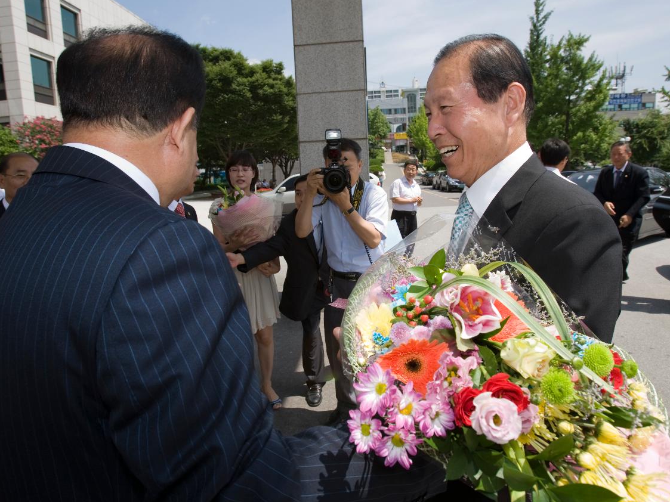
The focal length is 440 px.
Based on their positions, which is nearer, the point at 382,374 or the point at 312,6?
the point at 382,374

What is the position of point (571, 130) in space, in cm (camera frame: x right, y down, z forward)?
(1386, -710, 2650)

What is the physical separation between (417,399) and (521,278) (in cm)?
57

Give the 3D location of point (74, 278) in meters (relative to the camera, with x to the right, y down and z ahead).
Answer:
(-0.50, 0.05, 0.84)

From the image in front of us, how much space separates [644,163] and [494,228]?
4045 cm

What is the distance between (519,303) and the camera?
42.7 inches

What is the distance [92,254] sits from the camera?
850mm

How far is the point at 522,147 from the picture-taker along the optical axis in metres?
1.70

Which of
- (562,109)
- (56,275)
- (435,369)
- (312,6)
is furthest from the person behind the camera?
(562,109)

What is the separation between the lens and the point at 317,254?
3698 mm

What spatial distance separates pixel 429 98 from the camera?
5.97 ft

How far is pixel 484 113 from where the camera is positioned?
1.67 m

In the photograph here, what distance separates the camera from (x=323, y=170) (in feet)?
11.2

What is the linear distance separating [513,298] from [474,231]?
33cm

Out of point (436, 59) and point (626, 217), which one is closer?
point (436, 59)

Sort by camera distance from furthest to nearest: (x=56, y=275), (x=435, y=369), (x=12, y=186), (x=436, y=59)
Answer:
1. (x=12, y=186)
2. (x=436, y=59)
3. (x=435, y=369)
4. (x=56, y=275)

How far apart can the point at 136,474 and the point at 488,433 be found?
70 centimetres

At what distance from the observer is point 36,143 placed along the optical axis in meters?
23.6

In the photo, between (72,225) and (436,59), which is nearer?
(72,225)

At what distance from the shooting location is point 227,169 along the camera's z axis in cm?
418

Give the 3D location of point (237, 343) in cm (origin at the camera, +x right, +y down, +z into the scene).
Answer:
(-21, 20, 94)

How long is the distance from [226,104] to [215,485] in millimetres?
33890

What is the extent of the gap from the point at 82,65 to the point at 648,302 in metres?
7.35
